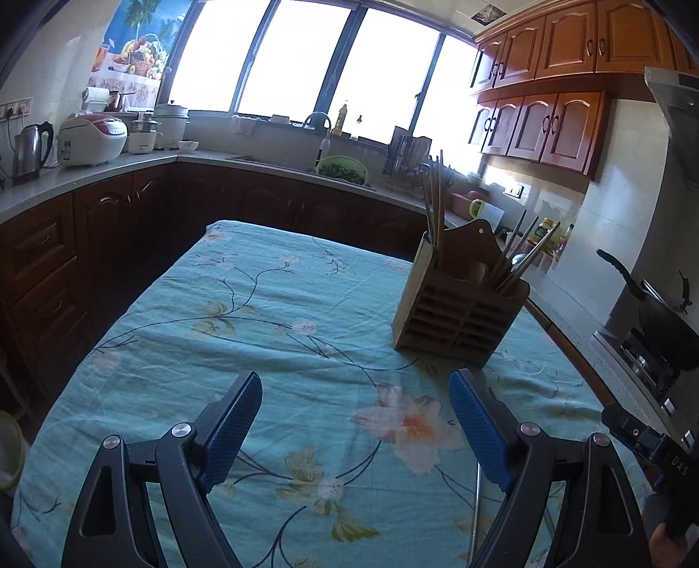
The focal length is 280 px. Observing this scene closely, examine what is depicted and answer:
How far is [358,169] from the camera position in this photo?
1.534 metres

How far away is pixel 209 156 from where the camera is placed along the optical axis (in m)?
1.247

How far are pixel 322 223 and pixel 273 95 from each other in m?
1.186

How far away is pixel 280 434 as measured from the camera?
0.194m

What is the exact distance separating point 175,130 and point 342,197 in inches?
45.81

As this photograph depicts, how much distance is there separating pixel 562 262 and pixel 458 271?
860 mm

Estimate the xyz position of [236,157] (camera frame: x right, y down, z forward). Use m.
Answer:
(-0.658, -0.744, 1.399)

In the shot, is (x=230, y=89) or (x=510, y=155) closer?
(x=510, y=155)

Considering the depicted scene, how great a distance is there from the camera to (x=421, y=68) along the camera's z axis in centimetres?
156.0

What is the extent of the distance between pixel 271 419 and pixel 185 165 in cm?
141.0

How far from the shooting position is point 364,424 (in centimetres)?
22.7

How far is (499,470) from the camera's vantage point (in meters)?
0.057

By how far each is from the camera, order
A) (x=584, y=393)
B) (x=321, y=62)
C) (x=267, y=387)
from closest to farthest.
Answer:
(x=267, y=387)
(x=584, y=393)
(x=321, y=62)

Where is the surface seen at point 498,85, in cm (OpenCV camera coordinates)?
(85.5, -117.7, 113.5)

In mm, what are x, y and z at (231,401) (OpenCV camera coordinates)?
(-40, 39, 82)

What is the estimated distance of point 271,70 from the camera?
5.007 ft

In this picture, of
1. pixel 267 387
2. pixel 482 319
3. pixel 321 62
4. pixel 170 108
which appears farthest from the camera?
pixel 321 62

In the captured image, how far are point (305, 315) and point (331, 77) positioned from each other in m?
1.946

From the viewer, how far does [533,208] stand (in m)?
1.322

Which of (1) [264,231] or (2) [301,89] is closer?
(1) [264,231]

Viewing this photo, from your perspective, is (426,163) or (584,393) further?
(426,163)

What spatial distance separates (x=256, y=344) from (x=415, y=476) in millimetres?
205

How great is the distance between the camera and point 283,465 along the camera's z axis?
17.0cm
